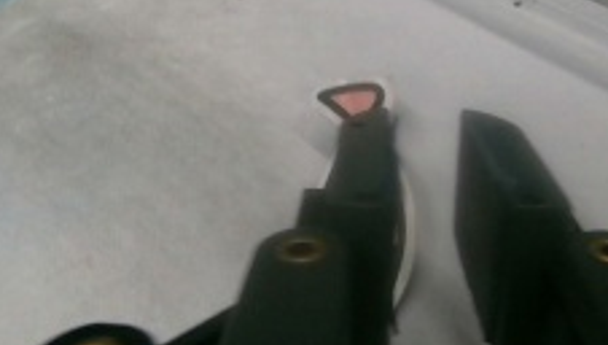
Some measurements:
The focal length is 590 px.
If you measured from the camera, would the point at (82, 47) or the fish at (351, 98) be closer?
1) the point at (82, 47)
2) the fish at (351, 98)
2
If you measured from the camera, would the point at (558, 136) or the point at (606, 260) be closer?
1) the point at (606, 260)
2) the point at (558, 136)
1
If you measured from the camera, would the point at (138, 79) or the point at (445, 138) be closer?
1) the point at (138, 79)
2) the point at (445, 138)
2
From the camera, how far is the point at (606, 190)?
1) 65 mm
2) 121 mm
2
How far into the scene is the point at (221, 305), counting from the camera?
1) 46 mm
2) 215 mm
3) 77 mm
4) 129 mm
4
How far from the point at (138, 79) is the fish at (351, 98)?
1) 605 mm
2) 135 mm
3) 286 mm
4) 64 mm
4
